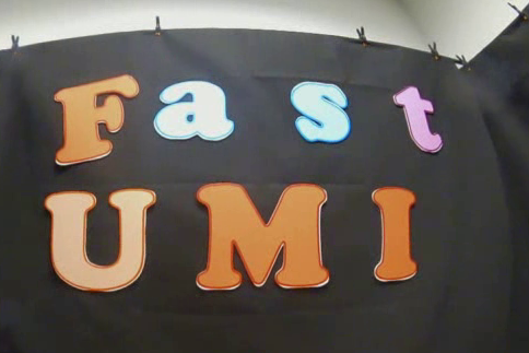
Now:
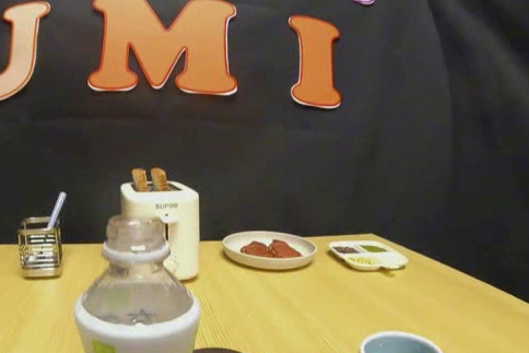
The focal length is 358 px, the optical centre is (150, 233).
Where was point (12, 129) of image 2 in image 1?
[125, 318]
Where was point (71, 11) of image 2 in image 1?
[176, 202]
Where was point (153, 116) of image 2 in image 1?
[255, 310]
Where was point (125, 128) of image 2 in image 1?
[230, 322]
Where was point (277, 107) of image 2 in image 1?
[362, 287]
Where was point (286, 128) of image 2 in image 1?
[370, 305]
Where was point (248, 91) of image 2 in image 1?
[338, 277]
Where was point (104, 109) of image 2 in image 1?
[211, 306]
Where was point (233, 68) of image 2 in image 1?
[325, 258]
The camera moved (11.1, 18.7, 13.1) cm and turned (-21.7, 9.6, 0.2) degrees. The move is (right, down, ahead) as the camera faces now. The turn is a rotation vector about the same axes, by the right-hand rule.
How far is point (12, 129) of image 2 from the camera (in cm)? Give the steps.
Same point in image 1: (125, 318)
Lens distortion: too large to triangulate
Depth ≈ 76.6 cm
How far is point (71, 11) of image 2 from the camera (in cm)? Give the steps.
Same point in image 1: (176, 202)
Lens distortion: too large to triangulate
Depth ≈ 70.4 cm
